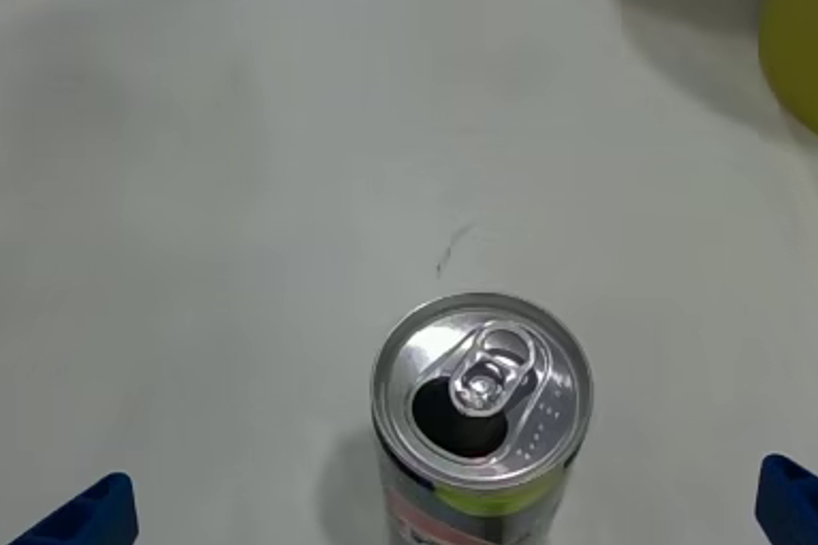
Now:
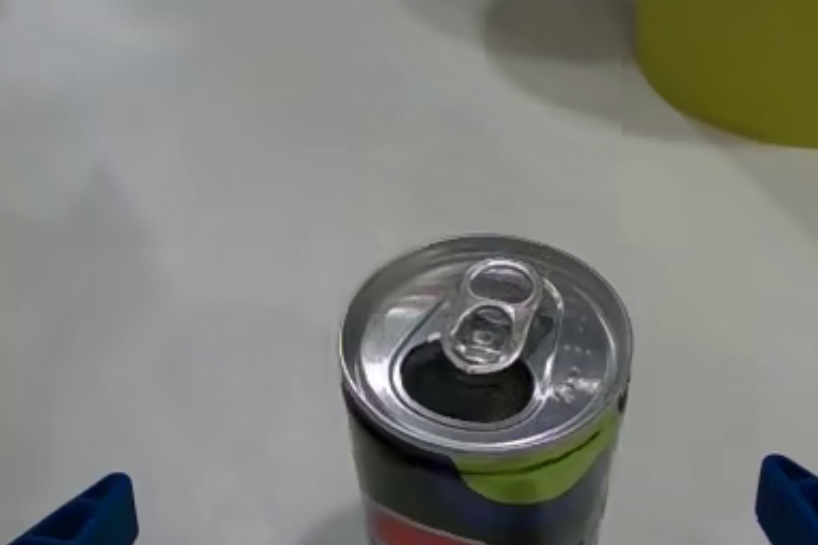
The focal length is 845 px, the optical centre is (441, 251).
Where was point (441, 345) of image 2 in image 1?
[448, 383]
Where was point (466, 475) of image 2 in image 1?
[440, 492]
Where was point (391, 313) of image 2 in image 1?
[419, 345]
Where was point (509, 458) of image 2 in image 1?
[474, 488]
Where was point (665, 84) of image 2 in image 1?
[774, 73]
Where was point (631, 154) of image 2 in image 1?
[717, 143]
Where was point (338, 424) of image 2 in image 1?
hidden
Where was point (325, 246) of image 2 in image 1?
[417, 182]
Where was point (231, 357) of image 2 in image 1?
[318, 272]
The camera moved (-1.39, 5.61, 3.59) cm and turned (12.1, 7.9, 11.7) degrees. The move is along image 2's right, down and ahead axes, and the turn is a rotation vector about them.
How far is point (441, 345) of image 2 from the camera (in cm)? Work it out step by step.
In image 1: (448, 383)
Lens distortion: small
Without the rotation = (448, 383) rotated by (-12.1, -7.9, -11.7) degrees = (376, 583)
Disparity in y = 583 - 345 = 238 px
Pixels from centre = 583 - 251 = 332 px
Depth = (focal length * move down - pixels from centre * move ahead) / disparity = (845 * 5.61 - 332 * 3.59) / 238 = (4740.45 - 1191.88) / 238 = 3548.57 / 238 = 14.9 cm
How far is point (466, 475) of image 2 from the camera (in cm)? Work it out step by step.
In image 1: (440, 492)
Lens distortion: small
Without the rotation = (440, 492) rotated by (-12.1, -7.9, -11.7) degrees = (391, 709)
Disparity in y = 709 - 475 = 234 px
Pixels from centre = 709 - 251 = 458 px
Depth = (focal length * move down - pixels from centre * move ahead) / disparity = (845 * 5.61 - 458 * 3.59) / 234 = (4740.45 - 1644.22) / 234 = 3096.23 / 234 = 13.2 cm
